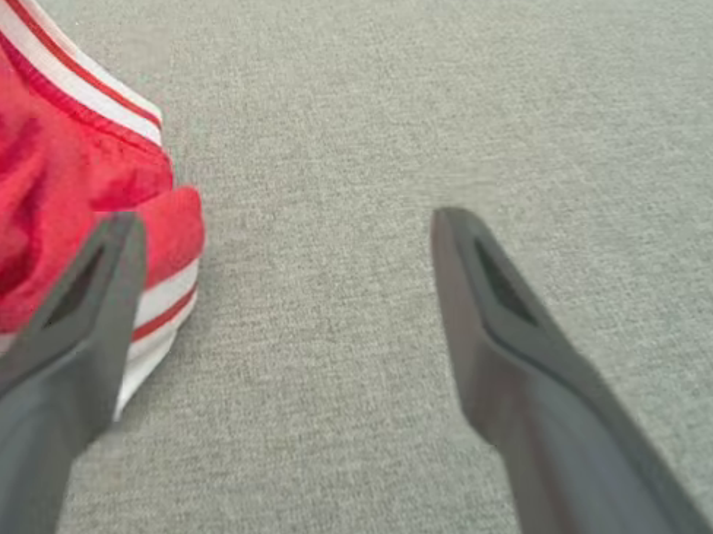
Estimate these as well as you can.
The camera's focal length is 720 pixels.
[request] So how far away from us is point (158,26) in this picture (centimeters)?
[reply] About 35.0 centimeters.
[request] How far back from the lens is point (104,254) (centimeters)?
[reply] About 9.2 centimeters.
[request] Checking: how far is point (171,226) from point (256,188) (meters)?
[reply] About 0.063 meters.
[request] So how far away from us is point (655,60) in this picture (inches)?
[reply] About 12.9 inches.
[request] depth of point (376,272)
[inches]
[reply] About 9.1 inches.
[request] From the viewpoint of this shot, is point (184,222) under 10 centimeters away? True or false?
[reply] False.
